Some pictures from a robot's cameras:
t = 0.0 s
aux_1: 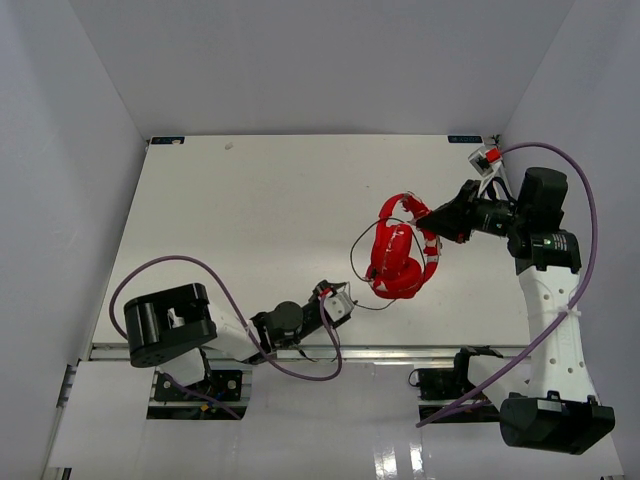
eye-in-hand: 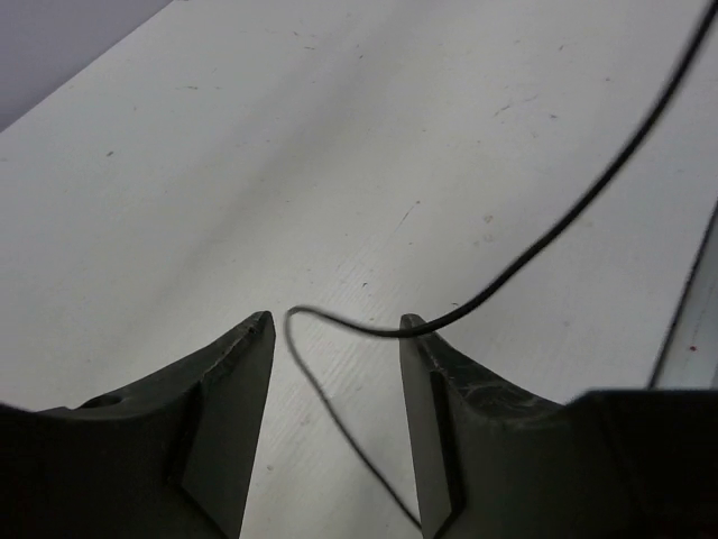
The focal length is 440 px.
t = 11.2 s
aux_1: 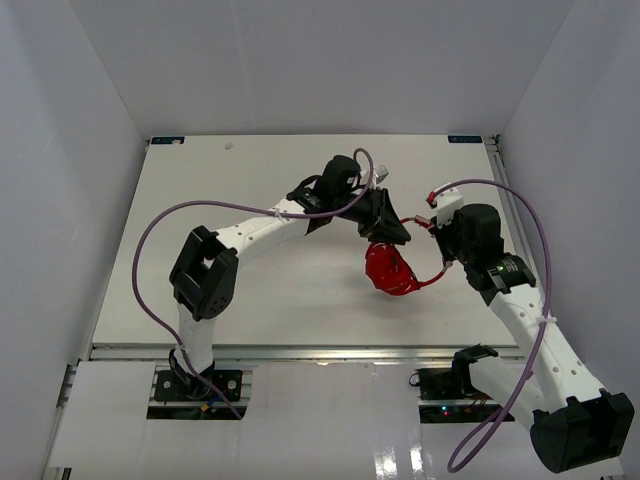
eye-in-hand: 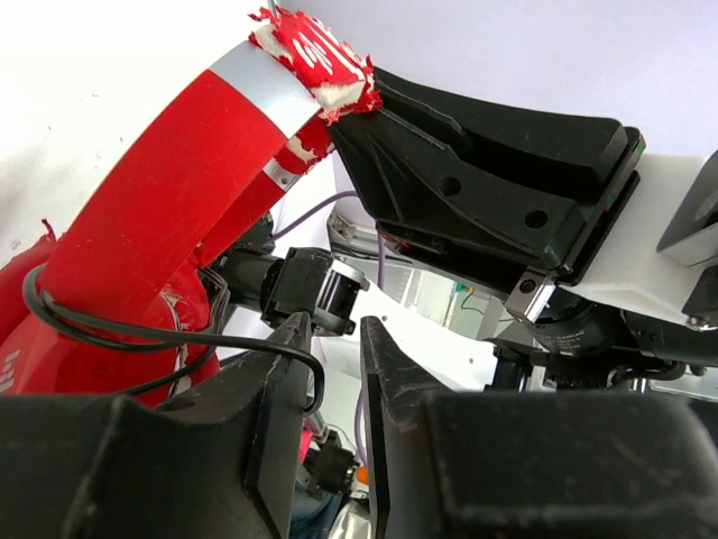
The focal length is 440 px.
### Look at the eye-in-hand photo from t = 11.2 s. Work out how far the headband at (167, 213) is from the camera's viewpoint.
About 10.0 centimetres.

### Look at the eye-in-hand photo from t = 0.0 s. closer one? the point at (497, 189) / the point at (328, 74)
The point at (497, 189), I think.

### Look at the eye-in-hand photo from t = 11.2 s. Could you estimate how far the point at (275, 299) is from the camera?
Depth: 41.6 centimetres.

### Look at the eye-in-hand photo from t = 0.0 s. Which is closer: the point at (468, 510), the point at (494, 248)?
That would be the point at (468, 510).

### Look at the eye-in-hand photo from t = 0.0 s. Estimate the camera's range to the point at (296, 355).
25.5 centimetres, roughly.

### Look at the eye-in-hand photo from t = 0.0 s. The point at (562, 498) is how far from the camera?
Somewhere near 4.0 centimetres.

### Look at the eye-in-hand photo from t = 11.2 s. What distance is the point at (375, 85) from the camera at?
Estimated at 16.9 centimetres.

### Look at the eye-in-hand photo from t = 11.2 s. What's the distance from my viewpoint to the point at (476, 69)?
The depth is 50.5 centimetres.

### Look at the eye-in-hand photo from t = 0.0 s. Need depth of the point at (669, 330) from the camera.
20.9 centimetres from the camera.

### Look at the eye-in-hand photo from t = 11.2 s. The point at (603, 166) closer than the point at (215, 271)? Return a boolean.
true

